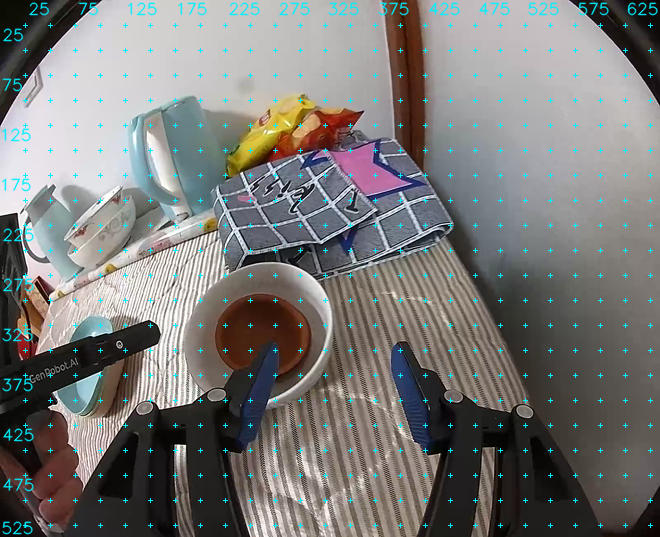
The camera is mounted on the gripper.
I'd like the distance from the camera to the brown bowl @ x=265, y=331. 19.5 centimetres
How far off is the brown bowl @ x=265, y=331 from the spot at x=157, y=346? 16.6 centimetres
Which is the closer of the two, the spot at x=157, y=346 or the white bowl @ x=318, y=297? The white bowl @ x=318, y=297
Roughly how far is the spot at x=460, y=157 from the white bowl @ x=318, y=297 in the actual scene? 36.2 centimetres
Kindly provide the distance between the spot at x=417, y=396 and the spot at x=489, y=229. 37.3 centimetres
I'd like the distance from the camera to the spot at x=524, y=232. 27.0 centimetres
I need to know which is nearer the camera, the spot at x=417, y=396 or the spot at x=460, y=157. The spot at x=417, y=396
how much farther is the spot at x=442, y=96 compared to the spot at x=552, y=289 9.3 centimetres
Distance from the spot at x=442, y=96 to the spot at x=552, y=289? 35.7 centimetres
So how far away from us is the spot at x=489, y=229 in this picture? 35.2 centimetres
